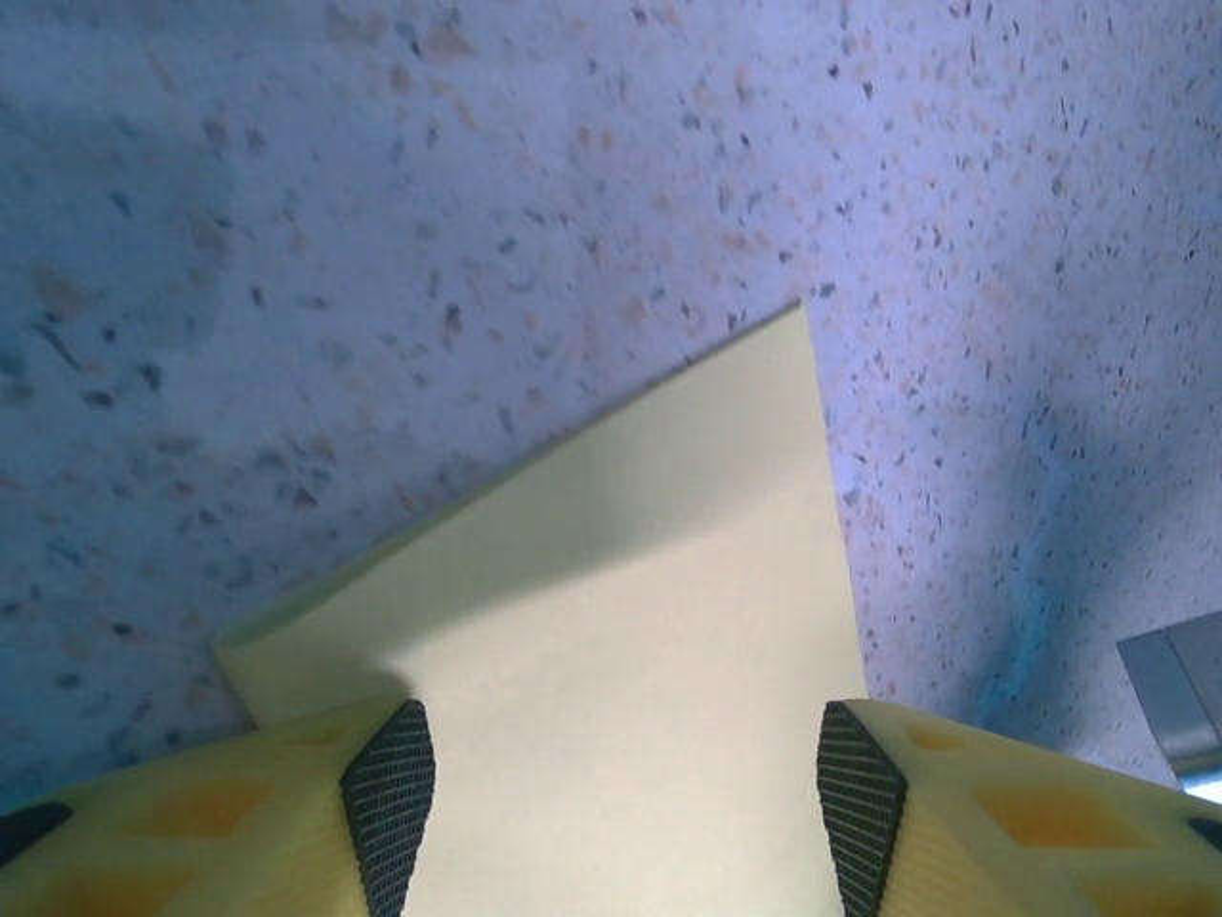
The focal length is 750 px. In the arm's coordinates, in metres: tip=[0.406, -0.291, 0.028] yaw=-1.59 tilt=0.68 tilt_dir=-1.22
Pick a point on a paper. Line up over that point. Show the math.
Paper: pixel (631, 631)
Spot straight below the gripper: (554, 677)
Gap right in the image: about 0.013 m
Gap up in the image: about 0.003 m
Image right, in the arm's axes = (cos(yaw), sin(yaw)) = (cos(-1.59), sin(-1.59)) = (-0.019, -1.000)
Image up, in the arm's axes = (-sin(yaw), cos(yaw)) = (1.000, -0.019)
Move = gap right * image right + gap up * image up = 0.013 * (-0.019, -1.000) + 0.003 * (1.000, -0.019) = (0.003, -0.013) m
Target = tip + move = (0.406, -0.291) + (0.003, -0.013) = (0.409, -0.304) m
Length of the move = sqrt(0.003^2 + (-0.013)^2) = 0.013 m
Lined up before the move (within 0.02 m)? 0.013 < 0.02, so yes
